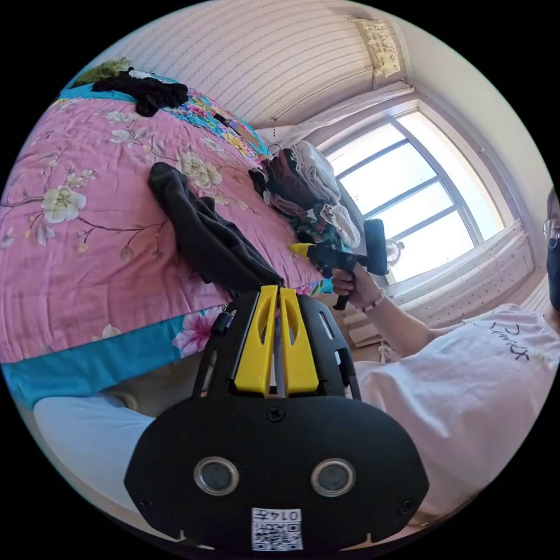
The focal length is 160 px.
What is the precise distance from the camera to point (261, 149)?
1.091 meters

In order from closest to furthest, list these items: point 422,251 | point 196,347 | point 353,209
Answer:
point 196,347 < point 422,251 < point 353,209

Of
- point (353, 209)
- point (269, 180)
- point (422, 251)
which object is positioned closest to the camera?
point (269, 180)

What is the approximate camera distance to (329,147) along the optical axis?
5.150 feet

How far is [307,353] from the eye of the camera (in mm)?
73

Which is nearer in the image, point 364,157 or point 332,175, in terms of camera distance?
point 332,175

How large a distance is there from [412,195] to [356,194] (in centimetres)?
64.3

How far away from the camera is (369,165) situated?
4.770ft

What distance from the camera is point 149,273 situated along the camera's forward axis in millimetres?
190

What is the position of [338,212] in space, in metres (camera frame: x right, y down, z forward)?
(0.264, -0.344, 0.699)

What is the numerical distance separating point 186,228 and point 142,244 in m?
0.075

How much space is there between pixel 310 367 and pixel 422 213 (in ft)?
6.734

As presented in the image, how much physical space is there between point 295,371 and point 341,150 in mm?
2399

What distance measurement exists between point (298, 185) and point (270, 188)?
0.391ft

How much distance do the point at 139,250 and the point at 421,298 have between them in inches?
66.23

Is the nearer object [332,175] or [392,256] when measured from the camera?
[332,175]

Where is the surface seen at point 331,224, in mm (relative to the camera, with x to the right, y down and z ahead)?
(209, -262, 658)

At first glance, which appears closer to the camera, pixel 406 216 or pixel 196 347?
pixel 196 347

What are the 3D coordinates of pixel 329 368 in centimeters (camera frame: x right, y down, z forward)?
(2.1, 3.7, 6.6)

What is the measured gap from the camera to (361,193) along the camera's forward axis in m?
1.565

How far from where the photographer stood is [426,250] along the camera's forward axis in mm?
1248

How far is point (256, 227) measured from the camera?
49.3 cm

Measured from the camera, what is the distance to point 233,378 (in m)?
0.061
